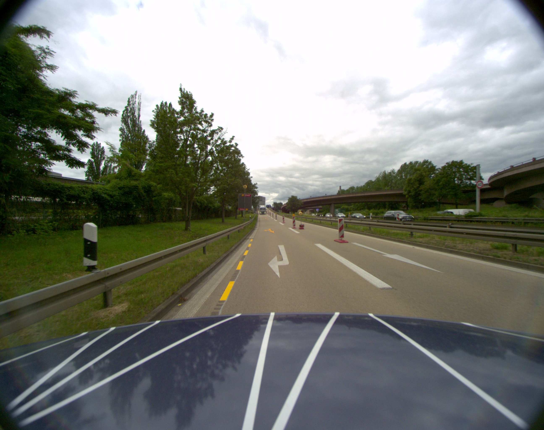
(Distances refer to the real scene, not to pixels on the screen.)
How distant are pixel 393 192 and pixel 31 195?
242 ft

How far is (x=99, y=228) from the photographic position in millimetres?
12127

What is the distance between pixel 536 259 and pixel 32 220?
60.3 ft

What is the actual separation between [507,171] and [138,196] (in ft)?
181

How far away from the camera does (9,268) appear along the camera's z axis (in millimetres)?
4611

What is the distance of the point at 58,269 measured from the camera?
4.88m

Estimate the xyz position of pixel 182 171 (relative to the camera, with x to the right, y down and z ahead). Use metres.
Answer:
(-5.69, -2.89, 12.03)

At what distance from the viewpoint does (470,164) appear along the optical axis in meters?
38.8

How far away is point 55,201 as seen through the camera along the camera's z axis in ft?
31.5

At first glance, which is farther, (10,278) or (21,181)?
(21,181)

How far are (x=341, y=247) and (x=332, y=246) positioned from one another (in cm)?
42

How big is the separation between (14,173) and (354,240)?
1580cm

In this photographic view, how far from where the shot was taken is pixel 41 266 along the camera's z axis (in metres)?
4.95

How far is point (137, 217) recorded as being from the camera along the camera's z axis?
15614 mm

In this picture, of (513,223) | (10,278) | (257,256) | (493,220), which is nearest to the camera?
(10,278)

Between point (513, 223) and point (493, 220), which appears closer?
point (513, 223)

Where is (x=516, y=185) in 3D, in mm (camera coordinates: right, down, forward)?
(46189, -6078, 36269)

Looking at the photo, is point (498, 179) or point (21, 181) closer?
point (21, 181)

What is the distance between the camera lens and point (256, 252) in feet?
28.4

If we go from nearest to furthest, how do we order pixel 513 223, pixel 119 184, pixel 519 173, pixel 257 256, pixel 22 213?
pixel 257 256
pixel 22 213
pixel 119 184
pixel 513 223
pixel 519 173

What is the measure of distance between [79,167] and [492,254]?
16.1 metres

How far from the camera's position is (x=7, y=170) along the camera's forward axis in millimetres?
6679

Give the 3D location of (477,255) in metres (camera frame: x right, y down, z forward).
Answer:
(6.61, 1.23, 6.16)
